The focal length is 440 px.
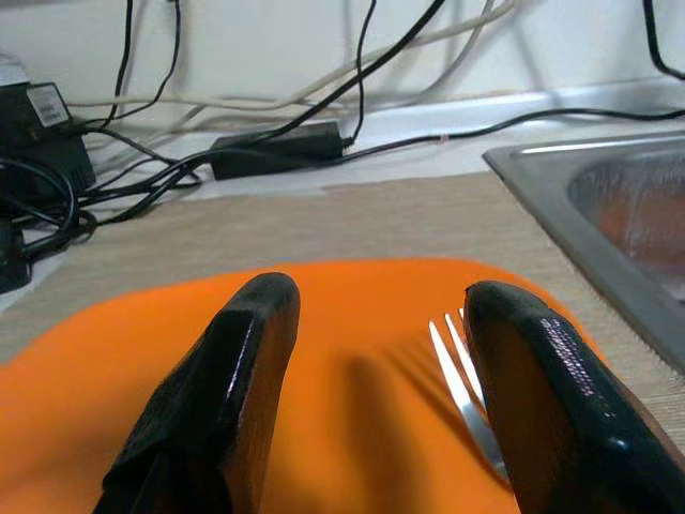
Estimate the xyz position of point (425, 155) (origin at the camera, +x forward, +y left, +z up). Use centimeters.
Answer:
(43.6, -7.9, 10.2)

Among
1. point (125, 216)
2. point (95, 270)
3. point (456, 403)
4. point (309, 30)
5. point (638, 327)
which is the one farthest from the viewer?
point (309, 30)

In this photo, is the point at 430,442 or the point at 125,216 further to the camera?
the point at 125,216

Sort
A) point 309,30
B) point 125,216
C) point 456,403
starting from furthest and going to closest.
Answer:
point 309,30 → point 125,216 → point 456,403

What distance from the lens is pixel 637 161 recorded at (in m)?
0.382

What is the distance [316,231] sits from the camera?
0.308 metres

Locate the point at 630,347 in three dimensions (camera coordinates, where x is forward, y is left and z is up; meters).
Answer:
(0.177, -0.117, -0.037)

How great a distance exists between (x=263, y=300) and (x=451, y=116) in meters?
0.437

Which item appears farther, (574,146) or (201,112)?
(201,112)

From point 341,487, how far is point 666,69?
44.1cm

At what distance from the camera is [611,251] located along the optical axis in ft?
0.810

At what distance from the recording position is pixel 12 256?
29.6cm

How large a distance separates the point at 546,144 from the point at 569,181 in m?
0.080

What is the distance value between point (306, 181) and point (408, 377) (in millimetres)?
277

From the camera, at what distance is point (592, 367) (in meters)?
0.065

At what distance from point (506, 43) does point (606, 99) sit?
0.123 metres

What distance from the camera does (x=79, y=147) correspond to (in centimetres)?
46.0

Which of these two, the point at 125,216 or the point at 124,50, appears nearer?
the point at 125,216

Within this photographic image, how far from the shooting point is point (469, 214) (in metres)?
0.306

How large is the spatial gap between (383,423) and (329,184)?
0.902ft

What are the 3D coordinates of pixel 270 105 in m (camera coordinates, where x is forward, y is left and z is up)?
(0.454, 0.080, 0.159)

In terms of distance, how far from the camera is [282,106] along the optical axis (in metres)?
0.454

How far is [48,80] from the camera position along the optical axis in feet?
1.531
